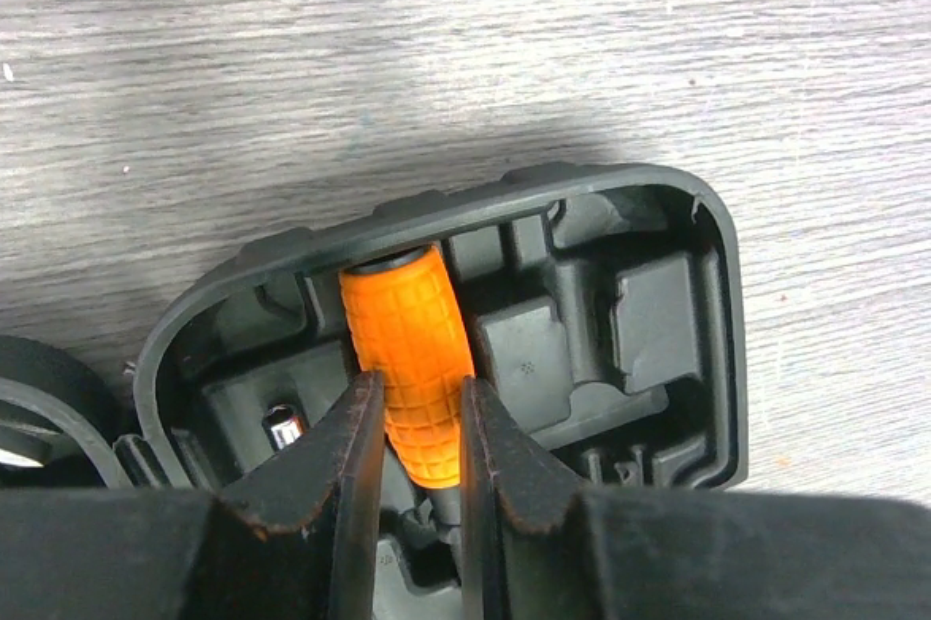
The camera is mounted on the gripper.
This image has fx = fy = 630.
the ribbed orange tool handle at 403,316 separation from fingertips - 2 cm.
